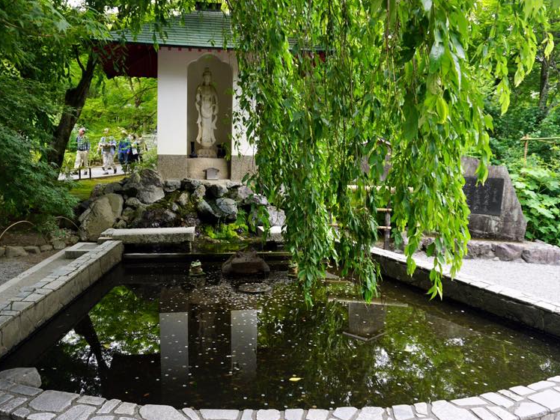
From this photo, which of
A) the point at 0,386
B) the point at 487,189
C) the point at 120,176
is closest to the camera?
the point at 0,386

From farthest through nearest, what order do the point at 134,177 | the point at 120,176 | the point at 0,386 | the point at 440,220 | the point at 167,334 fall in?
the point at 120,176 → the point at 134,177 → the point at 167,334 → the point at 0,386 → the point at 440,220

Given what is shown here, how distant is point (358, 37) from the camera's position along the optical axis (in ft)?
10.7

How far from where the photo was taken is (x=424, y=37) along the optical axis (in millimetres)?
1825

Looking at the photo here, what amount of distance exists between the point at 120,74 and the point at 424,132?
11908 millimetres

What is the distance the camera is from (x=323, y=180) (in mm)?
3490

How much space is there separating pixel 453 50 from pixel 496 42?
1.37 m

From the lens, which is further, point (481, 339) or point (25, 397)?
point (481, 339)

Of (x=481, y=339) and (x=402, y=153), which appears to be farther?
(x=481, y=339)

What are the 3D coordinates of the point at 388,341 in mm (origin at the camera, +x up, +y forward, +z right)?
(-1241, 4465, 1027)

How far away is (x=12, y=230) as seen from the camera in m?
8.75

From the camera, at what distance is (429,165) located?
223 cm

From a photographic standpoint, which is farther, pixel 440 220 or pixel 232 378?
pixel 232 378

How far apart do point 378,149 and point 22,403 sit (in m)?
2.53

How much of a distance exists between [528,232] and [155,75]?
35.6ft

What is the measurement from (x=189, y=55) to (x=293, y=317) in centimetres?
899

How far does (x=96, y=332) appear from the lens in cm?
463

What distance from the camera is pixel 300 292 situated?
6.04 meters

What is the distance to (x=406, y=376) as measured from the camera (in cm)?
375

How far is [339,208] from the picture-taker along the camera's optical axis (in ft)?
10.8

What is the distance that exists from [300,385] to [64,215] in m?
6.48

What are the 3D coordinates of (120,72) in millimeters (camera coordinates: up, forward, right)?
(3651, 12271, -4264)

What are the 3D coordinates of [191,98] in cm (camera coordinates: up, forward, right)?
(347, 1441, -276)
